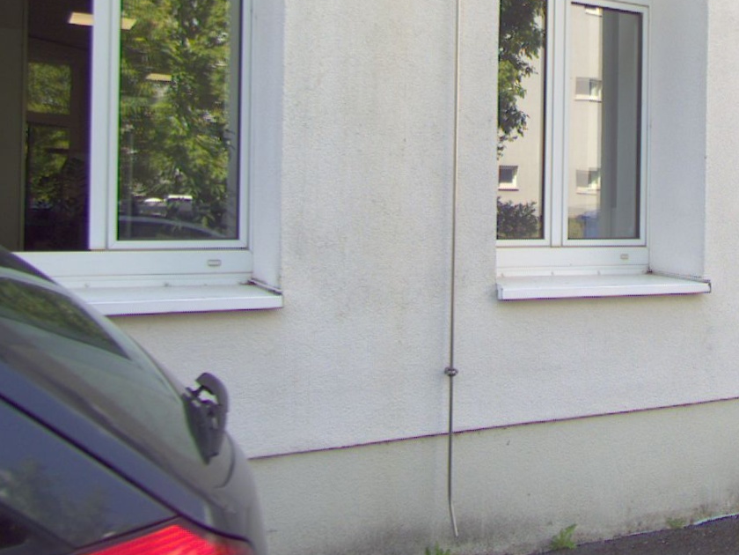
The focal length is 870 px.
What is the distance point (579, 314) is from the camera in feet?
12.2

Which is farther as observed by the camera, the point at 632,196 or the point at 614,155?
the point at 614,155

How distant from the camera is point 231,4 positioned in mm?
3474

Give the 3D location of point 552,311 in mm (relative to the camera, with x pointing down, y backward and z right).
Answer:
(142, -3658, 787)

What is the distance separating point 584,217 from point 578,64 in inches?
32.5

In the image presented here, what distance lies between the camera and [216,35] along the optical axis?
392 cm

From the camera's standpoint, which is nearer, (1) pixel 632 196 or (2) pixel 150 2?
(1) pixel 632 196

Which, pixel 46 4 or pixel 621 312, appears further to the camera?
pixel 46 4

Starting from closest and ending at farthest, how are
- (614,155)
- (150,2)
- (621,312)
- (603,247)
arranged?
(621,312), (603,247), (614,155), (150,2)

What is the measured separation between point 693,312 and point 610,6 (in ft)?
5.26

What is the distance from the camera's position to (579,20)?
471 cm

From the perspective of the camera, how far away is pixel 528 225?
13.4 ft

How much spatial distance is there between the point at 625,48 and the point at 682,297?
4.27 ft

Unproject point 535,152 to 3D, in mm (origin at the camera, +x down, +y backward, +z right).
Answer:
(-569, -4046, 799)

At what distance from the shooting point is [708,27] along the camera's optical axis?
388 centimetres

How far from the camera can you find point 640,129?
4.27m

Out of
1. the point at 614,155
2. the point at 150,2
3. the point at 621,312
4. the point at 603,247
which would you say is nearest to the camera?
the point at 621,312

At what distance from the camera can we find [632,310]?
3811 mm

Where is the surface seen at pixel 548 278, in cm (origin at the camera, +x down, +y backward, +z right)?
(1, -405, 86)

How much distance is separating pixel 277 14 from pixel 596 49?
2.31 meters

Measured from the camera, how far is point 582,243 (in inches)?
166

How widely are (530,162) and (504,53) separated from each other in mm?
3215

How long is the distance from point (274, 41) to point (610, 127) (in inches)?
88.5
